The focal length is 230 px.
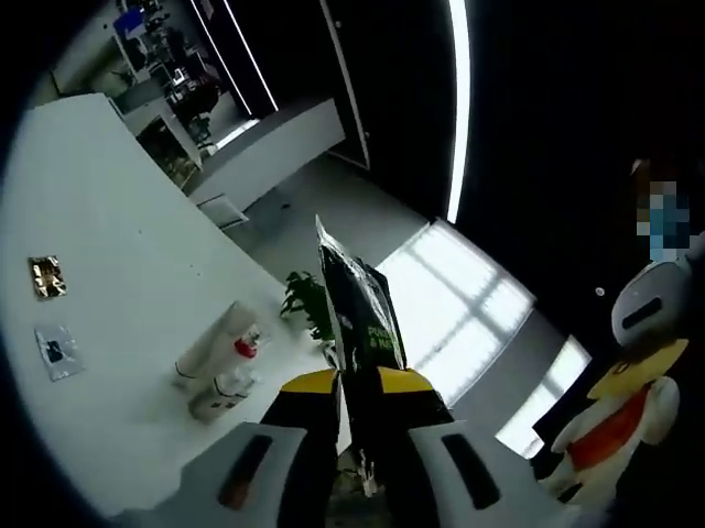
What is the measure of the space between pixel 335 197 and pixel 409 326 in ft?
7.080

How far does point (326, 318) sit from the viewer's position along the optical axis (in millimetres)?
1046

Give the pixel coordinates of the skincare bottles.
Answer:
(220,369)

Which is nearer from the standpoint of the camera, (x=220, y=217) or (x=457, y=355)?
(x=220, y=217)

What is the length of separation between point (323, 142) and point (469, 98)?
7.409 ft

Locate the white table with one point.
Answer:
(99, 275)

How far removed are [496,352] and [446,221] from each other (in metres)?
1.813

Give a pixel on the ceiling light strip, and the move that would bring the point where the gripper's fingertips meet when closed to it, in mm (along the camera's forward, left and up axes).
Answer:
[457, 105], offset (1236, -770, 1265)

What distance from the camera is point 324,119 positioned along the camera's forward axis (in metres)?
2.721

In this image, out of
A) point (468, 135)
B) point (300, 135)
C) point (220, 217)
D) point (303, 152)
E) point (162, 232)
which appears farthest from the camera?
point (303, 152)

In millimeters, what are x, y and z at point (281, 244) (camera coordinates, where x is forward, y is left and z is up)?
(3187, 1084, 262)

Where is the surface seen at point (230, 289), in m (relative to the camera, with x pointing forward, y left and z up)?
(0.726, 0.444, -0.094)

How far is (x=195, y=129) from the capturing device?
2606 mm

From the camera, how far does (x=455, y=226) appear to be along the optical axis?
2.900 metres

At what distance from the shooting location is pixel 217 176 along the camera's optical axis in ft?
7.522

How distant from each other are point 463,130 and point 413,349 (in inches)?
86.61

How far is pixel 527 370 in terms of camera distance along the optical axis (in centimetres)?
188.7

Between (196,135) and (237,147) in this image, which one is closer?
(237,147)

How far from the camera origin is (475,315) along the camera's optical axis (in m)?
2.382

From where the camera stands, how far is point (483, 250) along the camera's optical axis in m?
2.671
